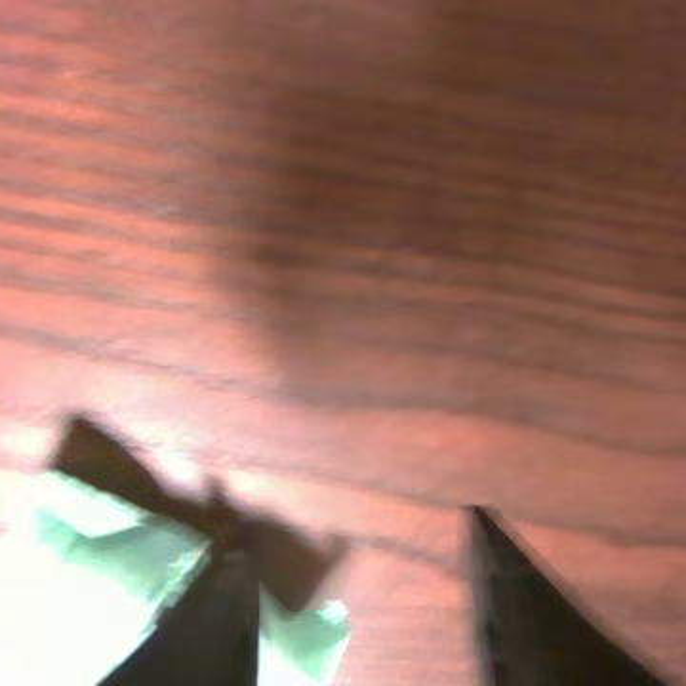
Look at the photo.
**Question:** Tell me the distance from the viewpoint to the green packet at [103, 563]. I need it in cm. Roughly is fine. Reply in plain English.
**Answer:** 15 cm from the camera.

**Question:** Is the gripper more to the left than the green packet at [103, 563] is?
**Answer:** No.

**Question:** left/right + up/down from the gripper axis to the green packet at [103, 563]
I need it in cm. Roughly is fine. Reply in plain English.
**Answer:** You'd move 6 cm to the left and 4 cm down.

